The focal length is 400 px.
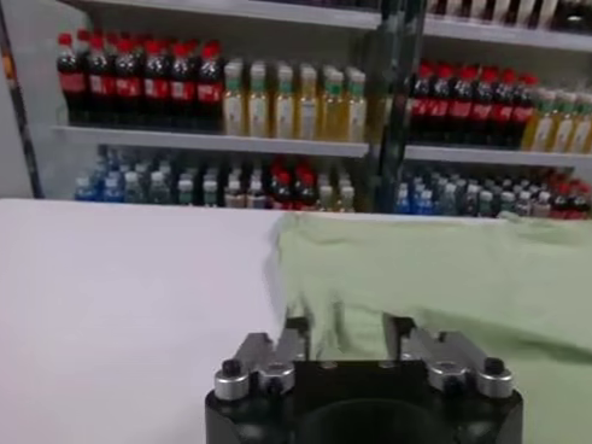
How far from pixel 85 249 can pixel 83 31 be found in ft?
3.37

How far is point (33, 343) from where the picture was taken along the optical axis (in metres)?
0.30

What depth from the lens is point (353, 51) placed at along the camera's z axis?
4.528 feet

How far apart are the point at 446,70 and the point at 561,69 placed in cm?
67.8

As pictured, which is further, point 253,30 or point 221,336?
point 253,30

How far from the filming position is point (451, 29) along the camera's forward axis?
109.6 centimetres

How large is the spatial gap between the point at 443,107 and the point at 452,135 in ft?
0.32

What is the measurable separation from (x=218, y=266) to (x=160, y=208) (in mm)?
142

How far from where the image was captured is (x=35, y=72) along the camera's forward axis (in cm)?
110.5

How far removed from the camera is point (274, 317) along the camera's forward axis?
0.33 m

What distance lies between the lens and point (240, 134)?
1187mm

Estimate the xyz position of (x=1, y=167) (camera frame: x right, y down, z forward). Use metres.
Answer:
(-1.256, -0.234, 1.793)

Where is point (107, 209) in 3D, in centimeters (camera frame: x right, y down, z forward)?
(-21.8, -1.5, 48.0)

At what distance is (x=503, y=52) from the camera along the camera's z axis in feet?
4.66

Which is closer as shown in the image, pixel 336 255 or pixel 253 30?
pixel 336 255

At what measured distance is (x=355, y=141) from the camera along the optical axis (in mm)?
1207

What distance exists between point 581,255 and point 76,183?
1.30 m

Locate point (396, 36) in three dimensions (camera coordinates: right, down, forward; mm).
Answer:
(260, -478, 1017)

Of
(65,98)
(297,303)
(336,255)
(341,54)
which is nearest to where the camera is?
(297,303)

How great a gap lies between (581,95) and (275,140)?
1.00m

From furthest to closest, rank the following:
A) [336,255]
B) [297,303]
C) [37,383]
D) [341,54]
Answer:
[341,54], [336,255], [297,303], [37,383]

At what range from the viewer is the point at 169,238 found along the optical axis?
1.416 feet

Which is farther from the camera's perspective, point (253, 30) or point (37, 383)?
point (253, 30)
